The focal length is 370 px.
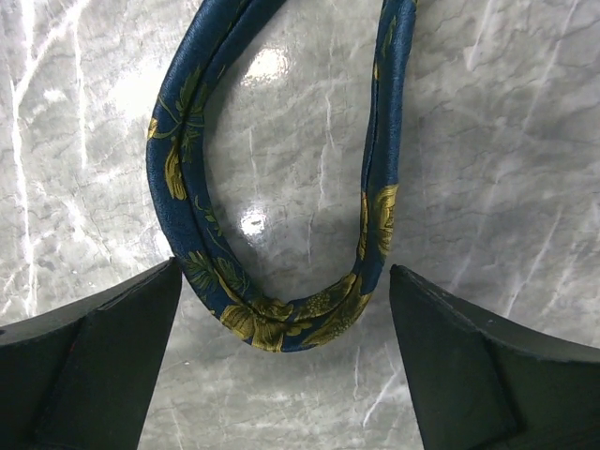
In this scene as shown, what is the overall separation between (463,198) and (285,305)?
3.57 inches

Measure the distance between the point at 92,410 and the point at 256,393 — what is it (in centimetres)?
11.5

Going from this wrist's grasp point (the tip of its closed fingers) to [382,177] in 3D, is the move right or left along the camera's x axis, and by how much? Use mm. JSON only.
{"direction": "right", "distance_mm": 35}

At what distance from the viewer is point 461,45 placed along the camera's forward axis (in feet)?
0.448

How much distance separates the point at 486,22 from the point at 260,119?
9.2cm

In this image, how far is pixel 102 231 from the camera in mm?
169

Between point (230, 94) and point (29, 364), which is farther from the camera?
point (230, 94)

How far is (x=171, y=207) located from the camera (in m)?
0.130

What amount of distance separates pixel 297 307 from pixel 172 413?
10.1 cm

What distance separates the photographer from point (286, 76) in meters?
0.144

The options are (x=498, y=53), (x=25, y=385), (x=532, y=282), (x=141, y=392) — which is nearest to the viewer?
(x=25, y=385)

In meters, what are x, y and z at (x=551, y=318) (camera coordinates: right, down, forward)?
(0.116, 0.042, 0.167)

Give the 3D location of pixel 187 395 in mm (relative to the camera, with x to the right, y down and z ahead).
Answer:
(-59, 89, 194)

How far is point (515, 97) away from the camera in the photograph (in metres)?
0.141

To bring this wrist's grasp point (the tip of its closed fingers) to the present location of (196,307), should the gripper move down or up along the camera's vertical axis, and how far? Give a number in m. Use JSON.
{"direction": "down", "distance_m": 0.021}

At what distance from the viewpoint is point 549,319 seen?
167 millimetres

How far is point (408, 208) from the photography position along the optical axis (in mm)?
156

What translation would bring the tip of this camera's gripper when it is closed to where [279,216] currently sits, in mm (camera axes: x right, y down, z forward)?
(-2, -23, 12)

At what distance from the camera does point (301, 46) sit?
140mm

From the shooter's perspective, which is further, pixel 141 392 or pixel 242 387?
pixel 242 387

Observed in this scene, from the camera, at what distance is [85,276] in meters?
0.177

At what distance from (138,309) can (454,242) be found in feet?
0.418

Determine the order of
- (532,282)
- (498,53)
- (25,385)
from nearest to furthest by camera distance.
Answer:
(25,385)
(498,53)
(532,282)

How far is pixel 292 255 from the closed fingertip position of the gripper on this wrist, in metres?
0.018

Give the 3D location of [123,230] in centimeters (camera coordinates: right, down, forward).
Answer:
(-8.1, 0.1, 16.8)

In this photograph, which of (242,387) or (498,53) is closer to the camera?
(498,53)

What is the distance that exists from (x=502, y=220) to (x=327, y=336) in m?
0.089
